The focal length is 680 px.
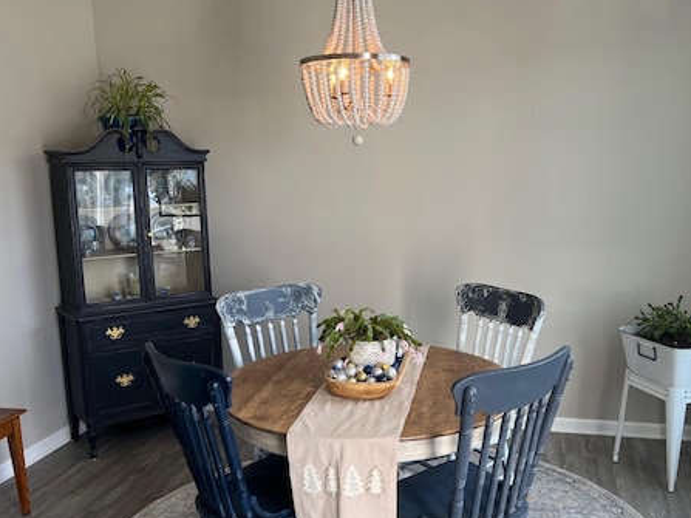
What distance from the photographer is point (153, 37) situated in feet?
13.5

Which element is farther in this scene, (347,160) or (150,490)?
(347,160)

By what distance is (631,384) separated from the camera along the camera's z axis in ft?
10.9

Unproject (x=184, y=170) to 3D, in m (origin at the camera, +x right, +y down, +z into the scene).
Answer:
(-0.88, -0.48, 3.90)

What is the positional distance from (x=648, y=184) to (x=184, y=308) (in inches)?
102

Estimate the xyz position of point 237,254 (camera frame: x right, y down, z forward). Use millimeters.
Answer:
(-645, -25, 4196)

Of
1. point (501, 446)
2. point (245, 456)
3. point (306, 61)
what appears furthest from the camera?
point (245, 456)

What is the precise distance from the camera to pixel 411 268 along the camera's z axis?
3.90m

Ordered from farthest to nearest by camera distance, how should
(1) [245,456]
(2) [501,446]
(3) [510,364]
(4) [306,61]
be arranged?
(1) [245,456] > (3) [510,364] > (4) [306,61] > (2) [501,446]

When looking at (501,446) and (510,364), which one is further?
(510,364)

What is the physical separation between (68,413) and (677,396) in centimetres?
325

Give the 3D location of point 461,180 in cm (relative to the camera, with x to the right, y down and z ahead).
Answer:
(64, -44, 376)

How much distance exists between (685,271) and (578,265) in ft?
1.81

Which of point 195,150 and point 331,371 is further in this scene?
point 195,150

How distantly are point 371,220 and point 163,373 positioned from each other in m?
2.04

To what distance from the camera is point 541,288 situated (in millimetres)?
3718

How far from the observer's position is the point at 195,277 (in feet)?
13.1

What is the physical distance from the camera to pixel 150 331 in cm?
377

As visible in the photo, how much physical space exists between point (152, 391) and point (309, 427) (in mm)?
1908

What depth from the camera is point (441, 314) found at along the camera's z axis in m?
3.90

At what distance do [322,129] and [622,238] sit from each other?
177 centimetres

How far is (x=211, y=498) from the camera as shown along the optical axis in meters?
2.23

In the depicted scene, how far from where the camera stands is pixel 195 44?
4074mm
